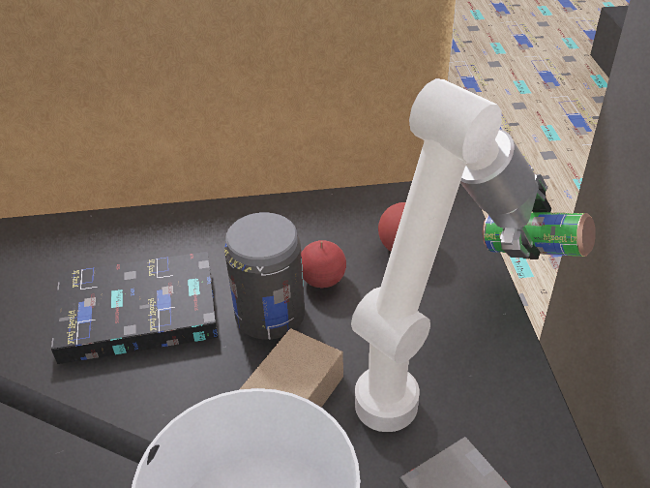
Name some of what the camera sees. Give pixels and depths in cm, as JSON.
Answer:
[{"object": "can", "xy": [550, 233], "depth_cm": 87.9}, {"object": "book", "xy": [133, 307], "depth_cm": 92.7}, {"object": "jar", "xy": [265, 275], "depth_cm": 83.5}]

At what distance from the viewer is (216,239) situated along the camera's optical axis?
105.8cm

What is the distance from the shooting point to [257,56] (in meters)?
1.19

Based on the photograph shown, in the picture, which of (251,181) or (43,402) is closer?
(43,402)

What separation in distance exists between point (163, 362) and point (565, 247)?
506 mm

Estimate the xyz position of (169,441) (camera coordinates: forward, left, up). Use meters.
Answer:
(0.703, 0.147, -0.187)

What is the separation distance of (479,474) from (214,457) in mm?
275

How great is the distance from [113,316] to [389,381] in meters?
0.36

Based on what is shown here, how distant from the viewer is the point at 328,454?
0.74 meters

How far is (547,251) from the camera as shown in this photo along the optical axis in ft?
2.93

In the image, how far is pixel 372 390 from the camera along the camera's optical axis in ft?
2.62

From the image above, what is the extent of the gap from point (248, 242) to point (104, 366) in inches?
9.31

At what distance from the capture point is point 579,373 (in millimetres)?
1295

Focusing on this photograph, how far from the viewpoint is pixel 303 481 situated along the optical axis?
76.8cm

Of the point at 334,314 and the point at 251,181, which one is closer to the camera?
the point at 334,314

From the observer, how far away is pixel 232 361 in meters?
0.89

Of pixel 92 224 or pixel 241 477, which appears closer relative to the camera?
pixel 241 477

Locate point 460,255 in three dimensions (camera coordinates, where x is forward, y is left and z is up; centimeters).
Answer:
(102.2, -19.2, -1.6)
